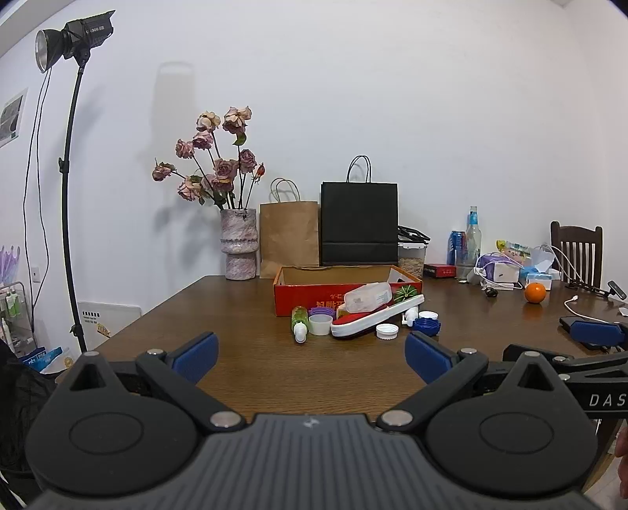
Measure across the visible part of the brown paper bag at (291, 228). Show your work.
Actual span ≈ 20.7 cm
Endpoints: (259, 228), (318, 228)
Span in pixels = 318 - 259 = 59 px
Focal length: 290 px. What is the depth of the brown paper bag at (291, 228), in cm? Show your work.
Distance from the camera = focal length · actual span / span in pixels = 290 · 20.7 / 59 = 101.7 cm
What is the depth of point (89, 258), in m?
1.071
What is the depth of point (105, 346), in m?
0.424
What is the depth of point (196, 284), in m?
0.911
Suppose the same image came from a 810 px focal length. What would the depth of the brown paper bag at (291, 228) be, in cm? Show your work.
Distance from the camera = focal length · actual span / span in pixels = 810 · 20.7 / 59 = 284.2 cm
